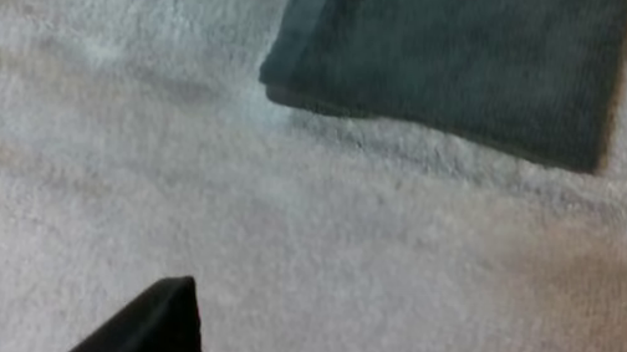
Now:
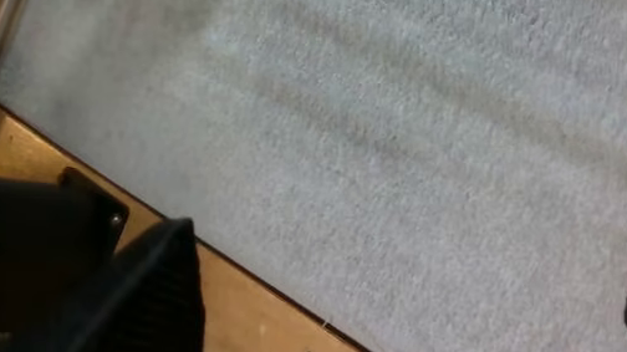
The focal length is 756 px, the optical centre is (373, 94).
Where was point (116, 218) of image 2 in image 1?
out of view
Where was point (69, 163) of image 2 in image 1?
out of view
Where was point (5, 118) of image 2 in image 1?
out of view
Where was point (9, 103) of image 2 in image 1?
out of view
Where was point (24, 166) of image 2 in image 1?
out of view
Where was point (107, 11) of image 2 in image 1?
out of view
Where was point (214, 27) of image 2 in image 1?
out of view
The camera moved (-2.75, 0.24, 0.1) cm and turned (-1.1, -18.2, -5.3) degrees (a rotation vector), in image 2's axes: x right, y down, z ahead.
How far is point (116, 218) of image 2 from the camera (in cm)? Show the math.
In image 1: out of view, so can't triangulate
Depth: about 51.8 cm
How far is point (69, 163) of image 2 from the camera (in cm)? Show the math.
In image 1: out of view, so can't triangulate
Depth: about 56.4 cm
